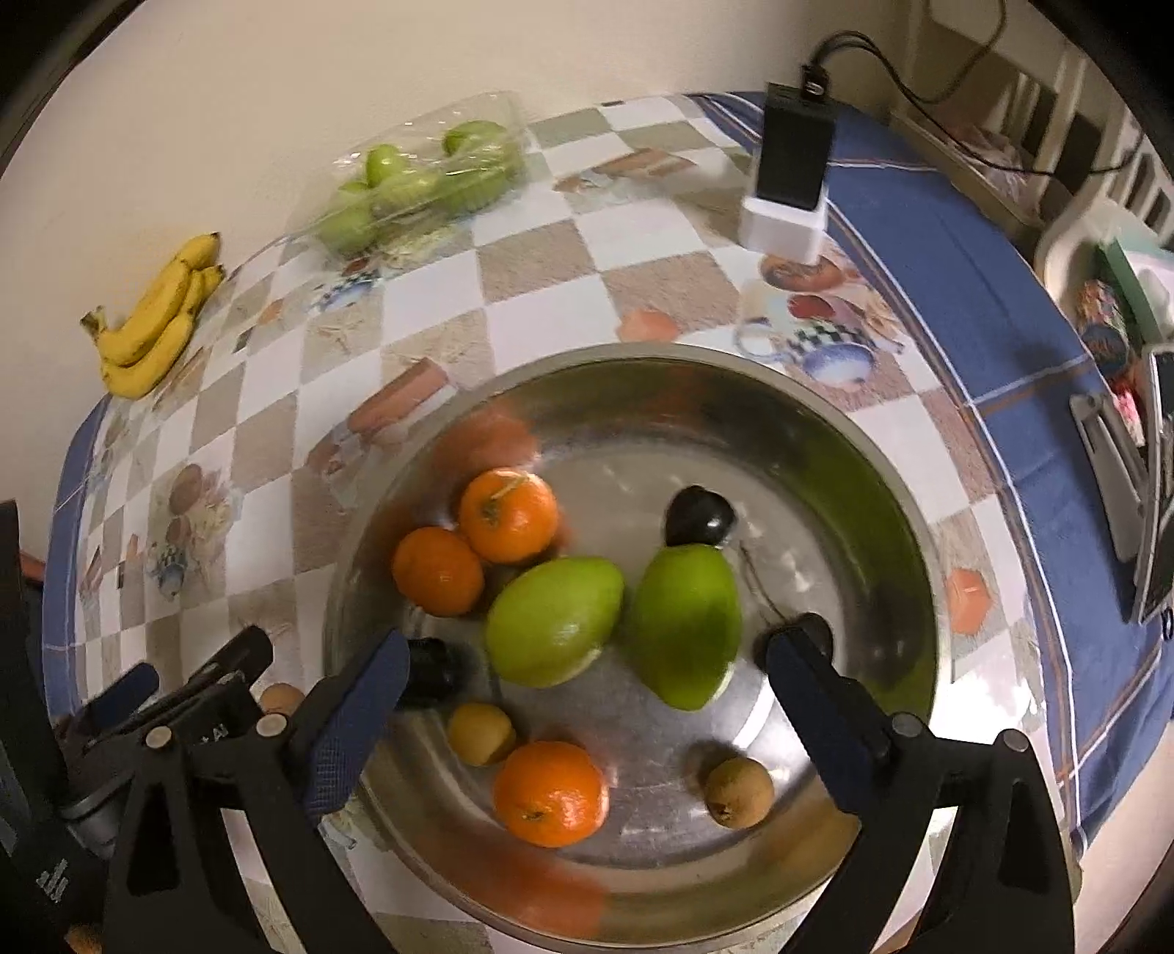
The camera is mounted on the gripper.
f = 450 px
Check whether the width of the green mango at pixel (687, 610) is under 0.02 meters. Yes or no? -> No
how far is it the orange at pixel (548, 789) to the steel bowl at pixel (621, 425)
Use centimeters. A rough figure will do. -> 14 centimeters
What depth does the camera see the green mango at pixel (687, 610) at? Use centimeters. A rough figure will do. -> 13 centimeters
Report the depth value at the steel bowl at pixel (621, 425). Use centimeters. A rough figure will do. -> 19 centimeters
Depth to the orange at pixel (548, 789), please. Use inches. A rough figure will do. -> 5 inches
